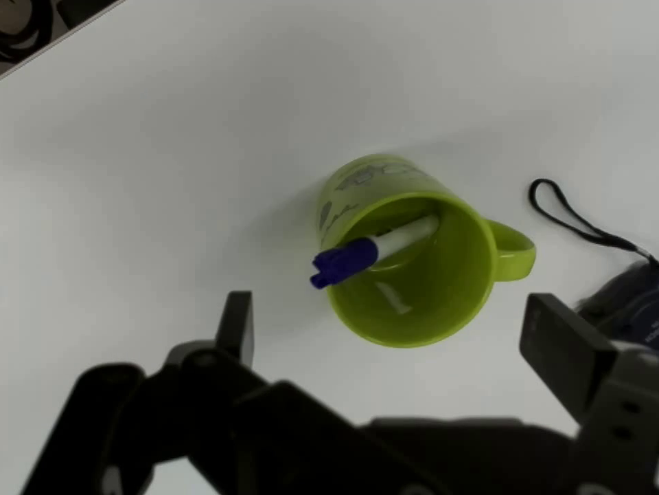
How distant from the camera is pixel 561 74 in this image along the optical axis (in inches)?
12.67

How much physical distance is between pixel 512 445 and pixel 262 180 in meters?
0.260

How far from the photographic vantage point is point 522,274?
28.2 cm

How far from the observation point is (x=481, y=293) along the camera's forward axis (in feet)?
0.860

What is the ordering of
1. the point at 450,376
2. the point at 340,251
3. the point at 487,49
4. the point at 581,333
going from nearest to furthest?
the point at 581,333, the point at 340,251, the point at 487,49, the point at 450,376

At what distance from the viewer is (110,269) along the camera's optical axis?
340 mm

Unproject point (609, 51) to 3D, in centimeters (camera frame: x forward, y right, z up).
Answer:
(32.0, 17.0, 11.9)

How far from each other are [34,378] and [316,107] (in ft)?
0.941

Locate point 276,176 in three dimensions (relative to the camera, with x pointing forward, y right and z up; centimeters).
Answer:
(32.8, -3.5, 4.6)

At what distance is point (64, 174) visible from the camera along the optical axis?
314 mm

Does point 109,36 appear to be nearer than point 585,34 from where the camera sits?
Yes

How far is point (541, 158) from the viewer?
1.114ft

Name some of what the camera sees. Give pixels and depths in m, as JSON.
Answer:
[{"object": "marker", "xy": [349, 260], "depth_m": 0.233}]

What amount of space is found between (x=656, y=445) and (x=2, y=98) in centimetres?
34.8

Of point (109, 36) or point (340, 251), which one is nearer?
point (340, 251)

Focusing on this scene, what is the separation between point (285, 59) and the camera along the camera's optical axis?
30.3cm

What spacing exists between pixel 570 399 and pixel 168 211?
264 mm

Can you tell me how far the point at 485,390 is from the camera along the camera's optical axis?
402mm
